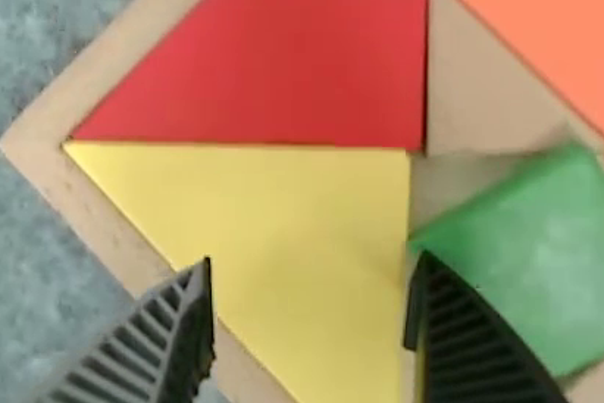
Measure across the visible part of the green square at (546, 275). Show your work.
True size ≈ 3.8 cm
Edges: (491, 185), (599, 361)
Size in the image = √((599 − 491)² + (361 − 185)²) = 206 px
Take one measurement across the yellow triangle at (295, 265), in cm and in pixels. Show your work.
True size ≈ 4.9 cm
Edges: (225, 328), (409, 163)
Size in the image = √((409 − 225)² + (328 − 163)²) = 247 px
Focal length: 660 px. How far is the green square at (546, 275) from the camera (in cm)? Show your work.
Distance from the camera = focal length × true size ÷ size in the image = 660 × 3.8 ÷ 206 = 12.2 cm
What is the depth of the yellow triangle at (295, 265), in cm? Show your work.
Distance from the camera = focal length × true size ÷ size in the image = 660 × 4.9 ÷ 247 = 13.1 cm
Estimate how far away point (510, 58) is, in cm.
12.7
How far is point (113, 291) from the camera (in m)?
0.142
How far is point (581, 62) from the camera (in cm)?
12.3
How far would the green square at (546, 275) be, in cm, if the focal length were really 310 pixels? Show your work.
Distance from the camera = focal length × true size ÷ size in the image = 310 × 3.8 ÷ 206 = 5.7 cm
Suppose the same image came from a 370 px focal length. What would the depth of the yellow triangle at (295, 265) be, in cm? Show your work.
Distance from the camera = focal length × true size ÷ size in the image = 370 × 4.9 ÷ 247 = 7.3 cm
